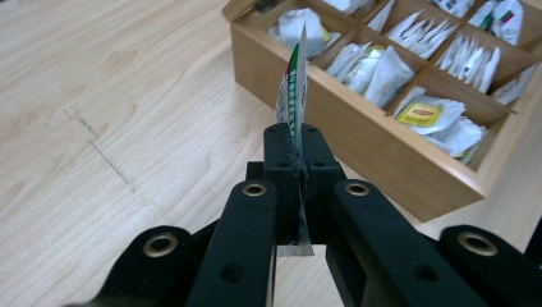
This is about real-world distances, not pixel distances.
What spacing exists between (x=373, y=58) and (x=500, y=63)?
0.395 feet

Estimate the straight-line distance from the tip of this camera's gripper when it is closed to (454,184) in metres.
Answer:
0.135

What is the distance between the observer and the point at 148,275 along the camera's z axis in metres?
0.052

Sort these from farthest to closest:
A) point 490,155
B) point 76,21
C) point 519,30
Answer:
point 76,21 → point 519,30 → point 490,155

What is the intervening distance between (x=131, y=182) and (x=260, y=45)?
0.531ft

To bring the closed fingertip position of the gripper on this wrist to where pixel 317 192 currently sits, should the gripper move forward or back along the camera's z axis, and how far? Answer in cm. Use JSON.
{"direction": "back", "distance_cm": 2.5}

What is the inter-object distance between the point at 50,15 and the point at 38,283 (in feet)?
1.001

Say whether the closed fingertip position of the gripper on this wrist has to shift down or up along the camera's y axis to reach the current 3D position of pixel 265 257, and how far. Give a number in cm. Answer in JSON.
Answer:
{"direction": "down", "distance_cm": 1.9}

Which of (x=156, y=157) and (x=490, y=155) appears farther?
(x=156, y=157)

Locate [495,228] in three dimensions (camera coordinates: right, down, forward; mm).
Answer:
(197, 66, 242)

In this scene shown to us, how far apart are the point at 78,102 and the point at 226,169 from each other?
0.170m

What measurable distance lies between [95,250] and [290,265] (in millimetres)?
155

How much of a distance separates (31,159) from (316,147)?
0.909 ft

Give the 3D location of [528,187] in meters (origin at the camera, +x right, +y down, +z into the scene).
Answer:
(0.243, 0.032, 0.260)

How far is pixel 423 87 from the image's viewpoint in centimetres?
23.7

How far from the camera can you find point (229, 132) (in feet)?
0.881

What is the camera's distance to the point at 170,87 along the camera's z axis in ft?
0.955

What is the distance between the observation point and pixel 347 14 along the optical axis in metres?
0.247

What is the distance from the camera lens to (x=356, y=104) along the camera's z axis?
20.1cm

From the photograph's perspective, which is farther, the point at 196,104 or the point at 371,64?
the point at 196,104

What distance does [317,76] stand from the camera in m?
0.211

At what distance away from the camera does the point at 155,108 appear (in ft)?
0.914

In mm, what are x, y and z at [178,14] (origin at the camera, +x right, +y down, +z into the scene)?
(-115, -172, 342)

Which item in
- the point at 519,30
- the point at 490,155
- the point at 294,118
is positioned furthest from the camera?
the point at 519,30

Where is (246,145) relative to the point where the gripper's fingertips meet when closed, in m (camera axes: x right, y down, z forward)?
(-0.034, -0.010, 0.152)

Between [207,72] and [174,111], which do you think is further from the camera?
[207,72]

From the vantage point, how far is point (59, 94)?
28.2 centimetres
